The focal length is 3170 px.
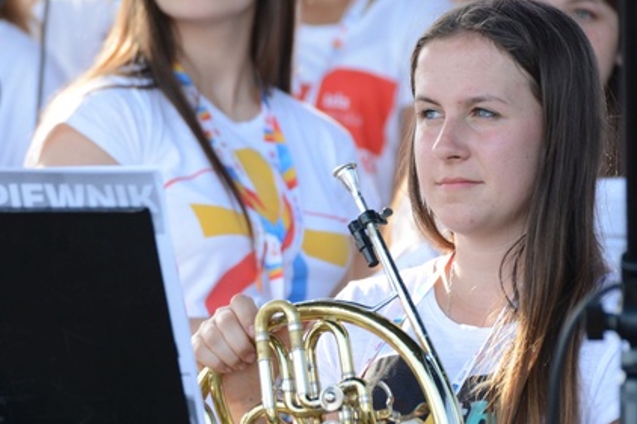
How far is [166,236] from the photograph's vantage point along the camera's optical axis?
430cm

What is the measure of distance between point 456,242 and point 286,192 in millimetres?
2076

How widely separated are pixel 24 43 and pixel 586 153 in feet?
16.0

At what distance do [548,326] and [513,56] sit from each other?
58cm

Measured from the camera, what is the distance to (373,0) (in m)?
10.3

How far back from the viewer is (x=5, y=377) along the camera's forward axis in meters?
4.65

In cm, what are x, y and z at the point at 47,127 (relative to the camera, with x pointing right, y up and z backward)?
(-66, 21, -775)

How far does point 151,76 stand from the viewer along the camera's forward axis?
8.08 m

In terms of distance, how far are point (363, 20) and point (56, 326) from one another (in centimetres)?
580

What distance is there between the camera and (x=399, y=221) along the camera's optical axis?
8.17 m

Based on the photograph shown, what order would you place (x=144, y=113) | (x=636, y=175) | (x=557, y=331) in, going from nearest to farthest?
1. (x=636, y=175)
2. (x=557, y=331)
3. (x=144, y=113)

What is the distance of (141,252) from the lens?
432 cm

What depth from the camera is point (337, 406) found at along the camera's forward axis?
5.20 m

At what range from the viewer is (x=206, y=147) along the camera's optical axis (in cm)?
785

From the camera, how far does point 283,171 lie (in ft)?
26.8

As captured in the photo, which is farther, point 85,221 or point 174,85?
point 174,85

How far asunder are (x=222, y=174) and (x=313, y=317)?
7.81ft

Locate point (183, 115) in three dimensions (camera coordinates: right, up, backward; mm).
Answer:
(-337, 241, -7905)

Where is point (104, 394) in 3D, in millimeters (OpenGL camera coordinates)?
(-307, -263, -4563)

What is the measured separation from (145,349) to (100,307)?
92 mm

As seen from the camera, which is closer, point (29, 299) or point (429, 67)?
point (29, 299)

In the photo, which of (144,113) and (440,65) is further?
(144,113)

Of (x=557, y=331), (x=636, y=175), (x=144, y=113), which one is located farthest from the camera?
(x=144, y=113)
